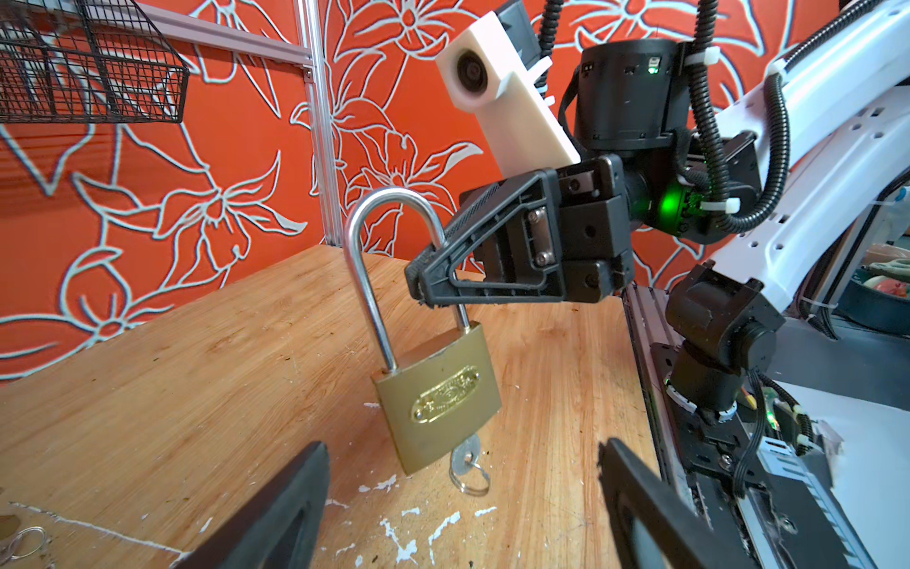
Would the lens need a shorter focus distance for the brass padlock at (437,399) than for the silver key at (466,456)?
yes
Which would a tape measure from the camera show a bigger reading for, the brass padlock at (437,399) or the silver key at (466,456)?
the silver key
